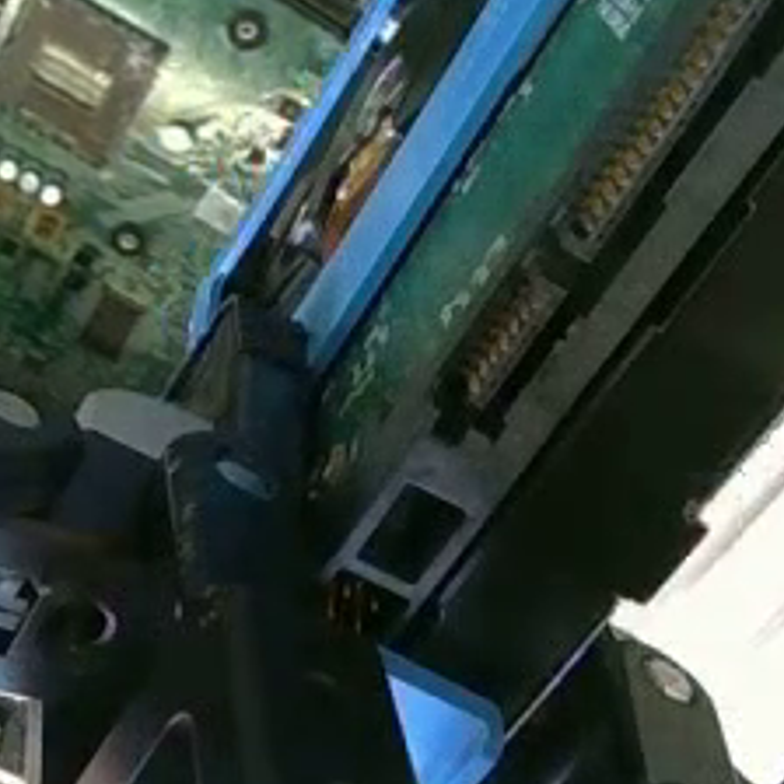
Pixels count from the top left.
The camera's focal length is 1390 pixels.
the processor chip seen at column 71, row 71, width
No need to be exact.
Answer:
4cm.
